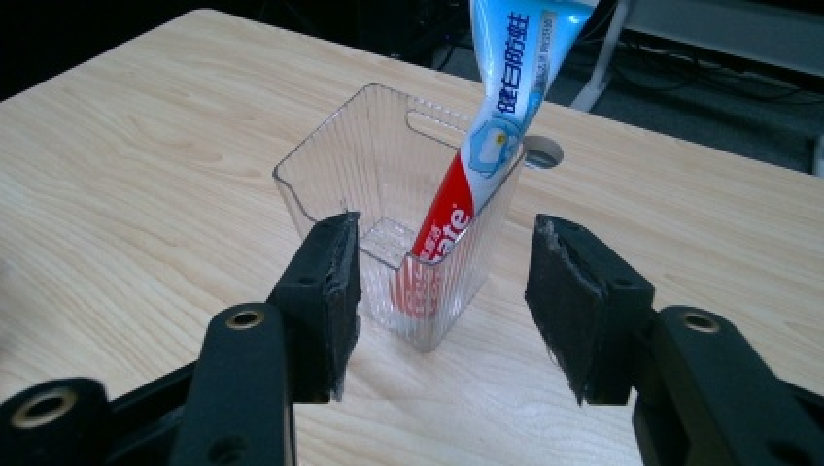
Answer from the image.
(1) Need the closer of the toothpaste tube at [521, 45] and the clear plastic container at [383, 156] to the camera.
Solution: toothpaste tube
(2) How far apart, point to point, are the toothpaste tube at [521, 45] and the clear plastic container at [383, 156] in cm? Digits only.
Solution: 14
